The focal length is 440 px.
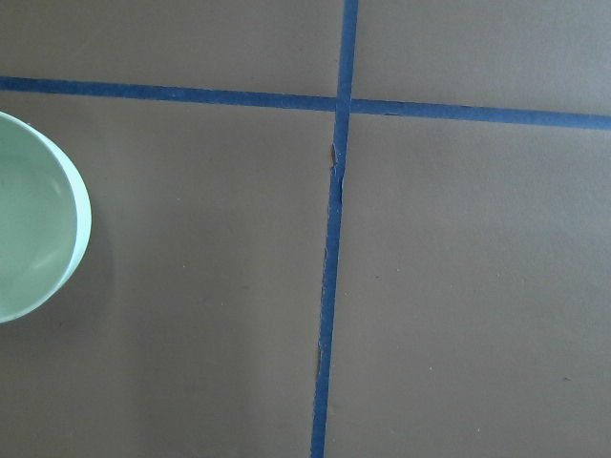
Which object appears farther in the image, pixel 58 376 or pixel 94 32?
pixel 58 376

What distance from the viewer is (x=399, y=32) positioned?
313mm

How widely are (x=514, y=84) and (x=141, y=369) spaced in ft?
1.131

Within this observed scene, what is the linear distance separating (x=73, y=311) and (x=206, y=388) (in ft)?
0.377

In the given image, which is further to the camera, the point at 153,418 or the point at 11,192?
the point at 153,418

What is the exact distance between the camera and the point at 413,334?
0.331m

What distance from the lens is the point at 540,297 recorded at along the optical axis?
329 millimetres

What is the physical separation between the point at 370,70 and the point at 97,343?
28.5 centimetres

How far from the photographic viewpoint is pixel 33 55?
31.4 cm

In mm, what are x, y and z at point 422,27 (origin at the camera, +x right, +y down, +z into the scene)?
(82, -142, 312)

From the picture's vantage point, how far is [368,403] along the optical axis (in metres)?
0.335

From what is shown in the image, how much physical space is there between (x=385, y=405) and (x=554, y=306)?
0.147m

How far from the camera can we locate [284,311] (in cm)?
33.0

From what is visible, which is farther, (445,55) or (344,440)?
(344,440)

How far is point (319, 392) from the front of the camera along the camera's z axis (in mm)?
335

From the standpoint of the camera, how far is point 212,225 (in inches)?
12.77

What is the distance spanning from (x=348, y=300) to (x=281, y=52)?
0.186 metres

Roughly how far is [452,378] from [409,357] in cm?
3.7

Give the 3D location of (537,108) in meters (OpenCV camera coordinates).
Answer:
(0.166, -0.086, 0.317)

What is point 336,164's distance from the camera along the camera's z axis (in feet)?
1.052

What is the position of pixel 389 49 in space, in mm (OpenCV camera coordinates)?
(58, -127, 314)
